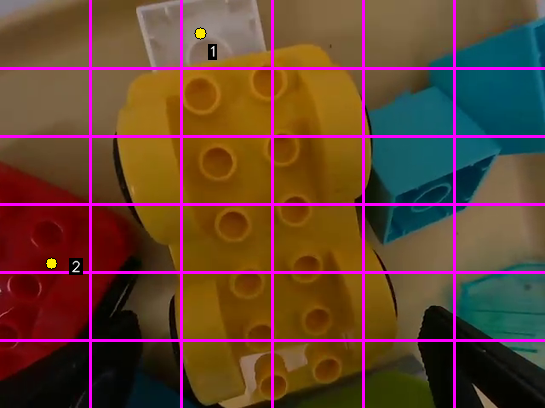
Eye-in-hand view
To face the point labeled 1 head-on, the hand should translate 2 cm left and 8 cm up.
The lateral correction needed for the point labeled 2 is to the left.
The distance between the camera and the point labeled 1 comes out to 9 cm.
